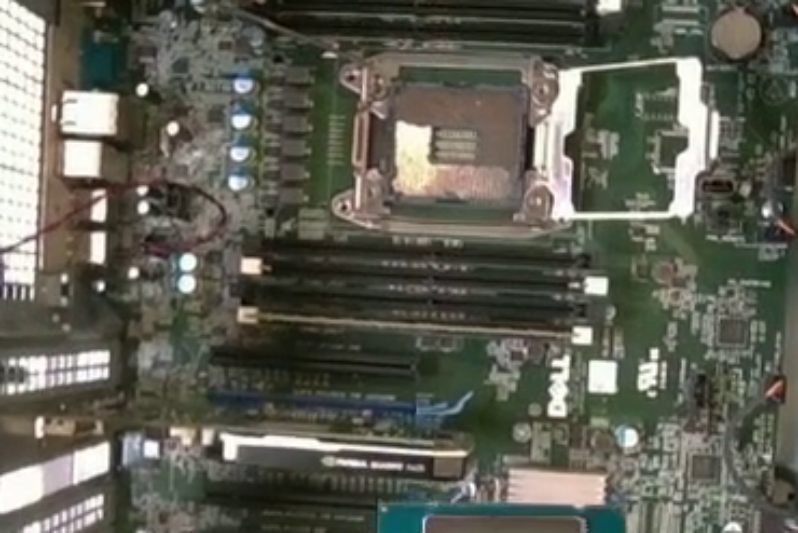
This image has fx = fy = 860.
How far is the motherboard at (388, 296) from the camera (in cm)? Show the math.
True span: about 29.2 cm
Edge pixels: (110, 293), (783, 301)
Span in the image = sqrt((783 - 110)^2 + (301 - 293)^2) = 673 px
Depth = focal length * true span / span in the image = 860 * 29.2 / 673 = 37.3 cm
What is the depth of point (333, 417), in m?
0.37
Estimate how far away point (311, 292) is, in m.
0.37
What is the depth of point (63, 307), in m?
0.35
